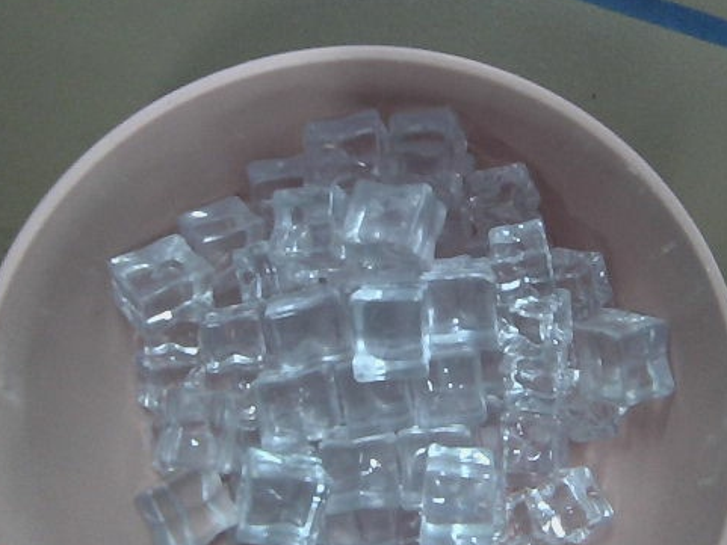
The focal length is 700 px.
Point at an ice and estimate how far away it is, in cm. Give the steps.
Position in the image: (283, 492)
Opposite edges: (237, 494), (326, 506)
Span in pixels = sqrt((326 - 237)^2 + (506 - 494)^2) = 90 px
Real span: about 2.9 cm
Depth = focal length * real span / span in pixels = 700 * 2.9 / 90 = 22.6 cm
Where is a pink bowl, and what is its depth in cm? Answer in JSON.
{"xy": [58, 449], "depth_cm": 20.6}
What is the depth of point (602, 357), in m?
0.220
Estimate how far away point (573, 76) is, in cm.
27.0
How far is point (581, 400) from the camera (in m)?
0.226
